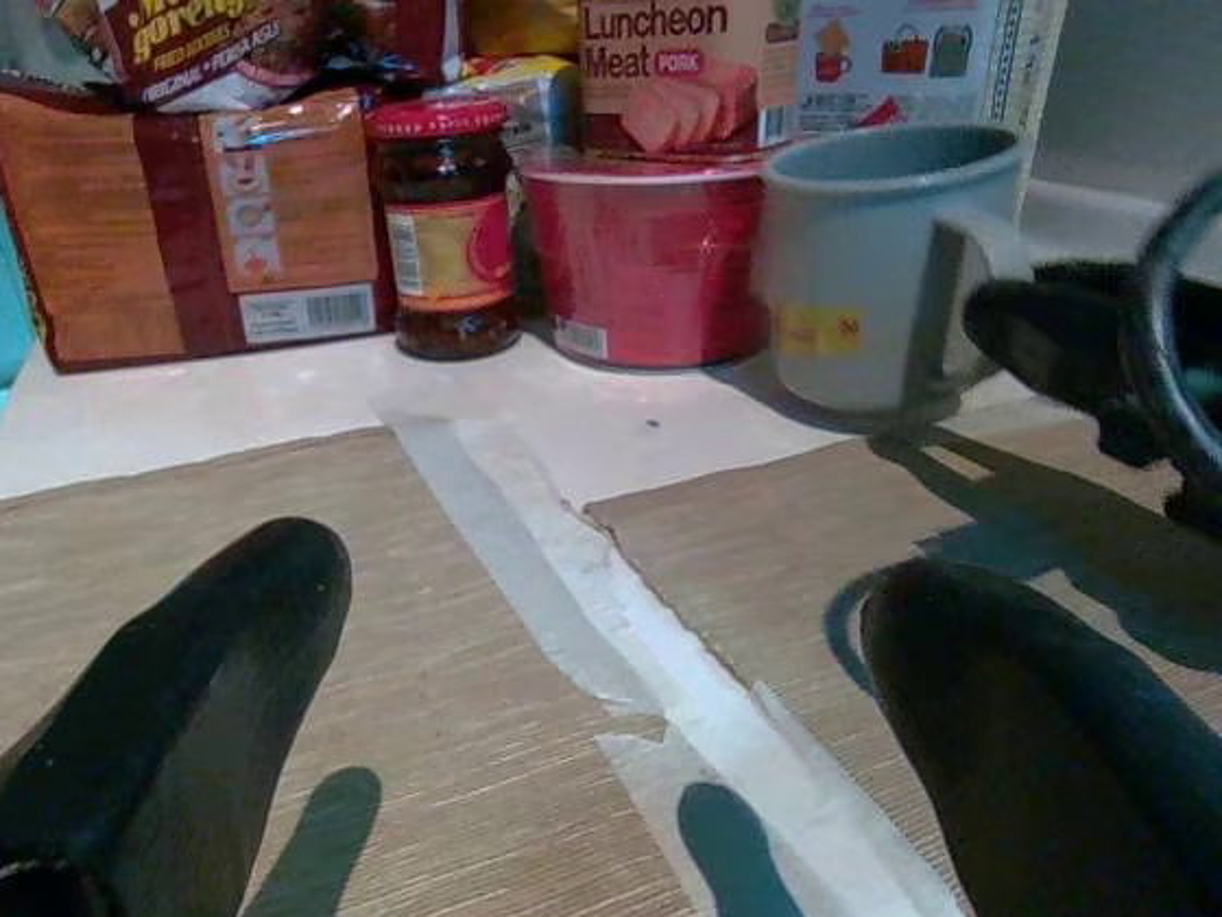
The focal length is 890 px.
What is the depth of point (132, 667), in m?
0.071
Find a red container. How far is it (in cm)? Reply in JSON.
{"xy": [647, 245], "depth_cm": 34.7}
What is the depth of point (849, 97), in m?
0.399
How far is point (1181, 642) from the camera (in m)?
0.207
